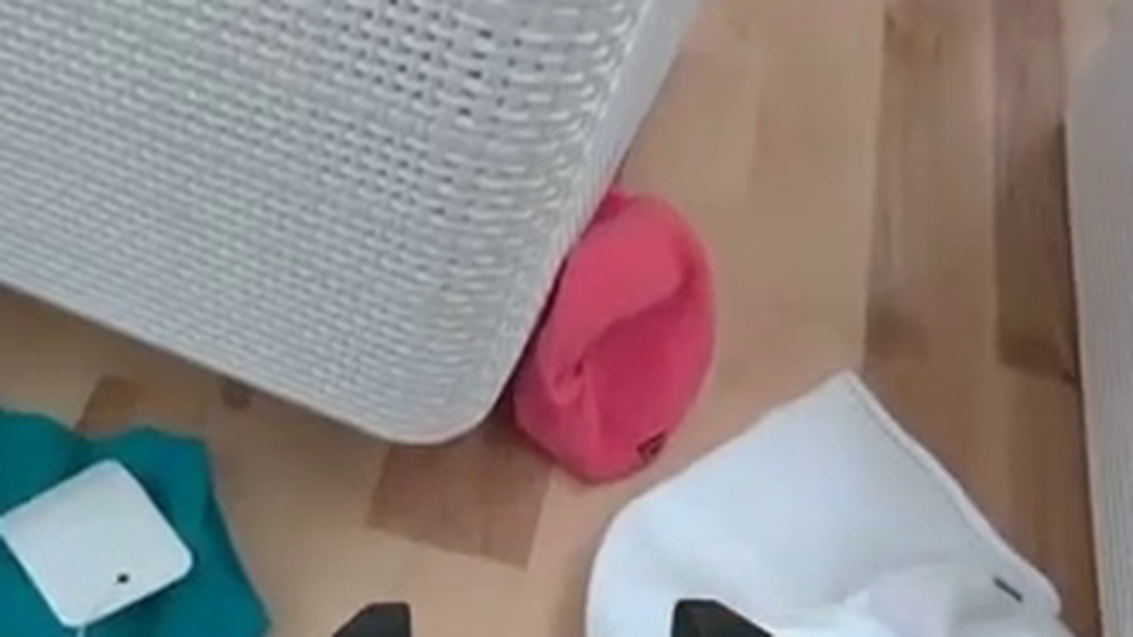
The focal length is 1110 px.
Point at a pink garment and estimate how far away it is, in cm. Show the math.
Pixel: (621, 340)
Opposite edges: (569, 471), (681, 217)
Apparent span = √((681 - 569)² + (471 - 217)²) = 278 px
Physical span ≈ 7.8 cm
Depth = focal length · physical span / apparent span = 1110 · 7.8 / 278 = 31.1 cm
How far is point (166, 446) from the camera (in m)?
0.30
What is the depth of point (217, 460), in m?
0.31
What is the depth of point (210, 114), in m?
0.21
